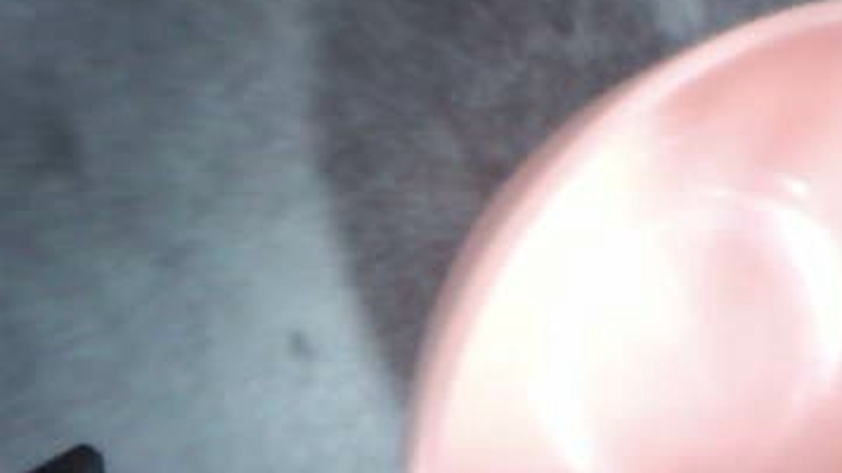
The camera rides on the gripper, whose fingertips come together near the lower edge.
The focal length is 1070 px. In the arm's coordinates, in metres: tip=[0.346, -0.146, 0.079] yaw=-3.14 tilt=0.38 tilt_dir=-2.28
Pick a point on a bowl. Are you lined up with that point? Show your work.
Bowl: pixel (821, 400)
Going straight down, the gripper lands at: (468, 414)
Offset right in the picture: about 0.070 m
Offset up in the picture: about -0.009 m
Picture right, in the arm's axes = (cos(yaw), sin(yaw)) = (cos(-3.14), sin(-3.14)) = (-1.000, -0.002)
Picture up, in the arm's axes = (-sin(yaw), cos(yaw)) = (0.002, -1.000)
Move = offset right * picture right + offset up * picture up = 0.070 * (-1.000, -0.002) + (-0.009) * (0.002, -1.000) = (-0.070, 0.009) m
Goal = tip + move = (0.346, -0.146) + (-0.070, 0.009) = (0.276, -0.137) m
Length of the move = sqrt((-0.070)^2 + 0.009^2) = 0.071 m
Lined up (within 0.02 m)? 0.071 >= 0.02, so no
